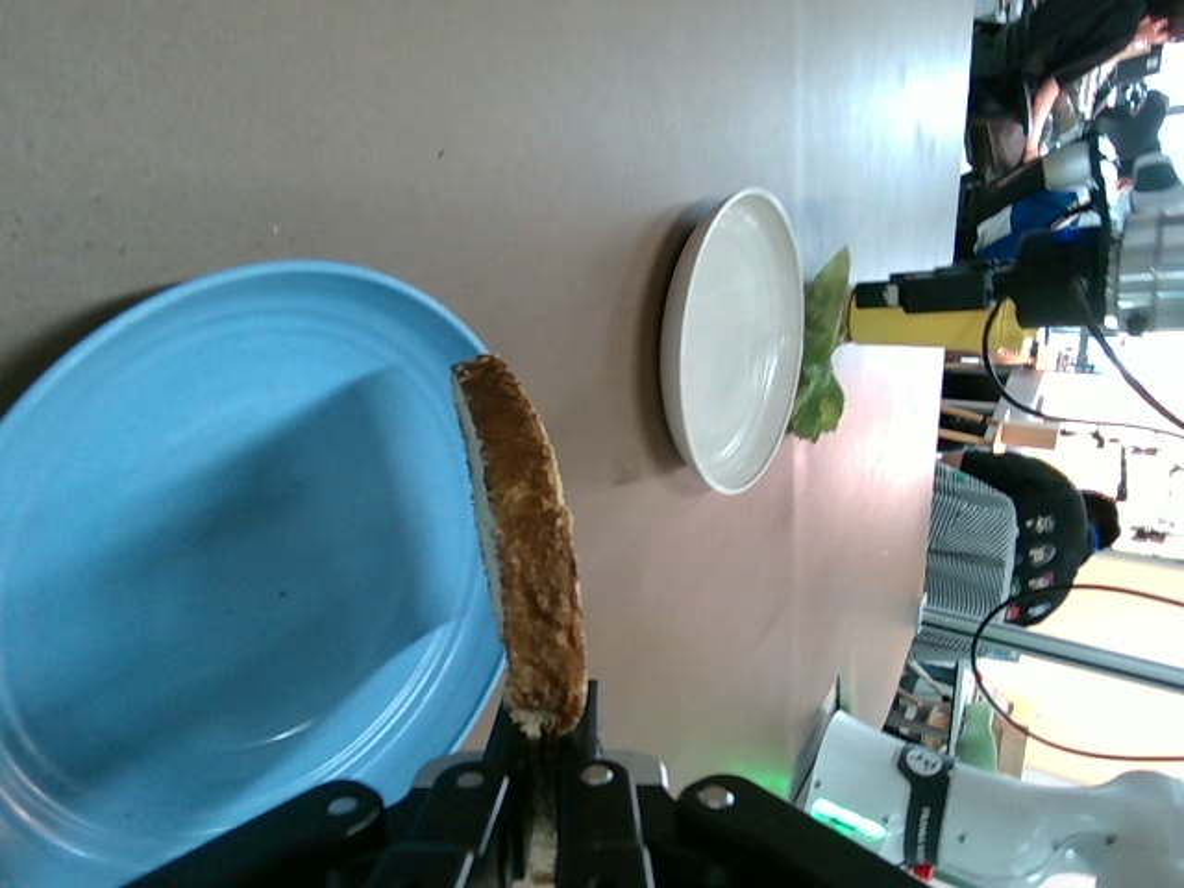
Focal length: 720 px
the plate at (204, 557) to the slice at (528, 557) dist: 13.3 cm
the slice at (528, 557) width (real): 1.6 cm
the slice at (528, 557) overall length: 8.0 cm
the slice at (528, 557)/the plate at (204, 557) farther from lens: the plate
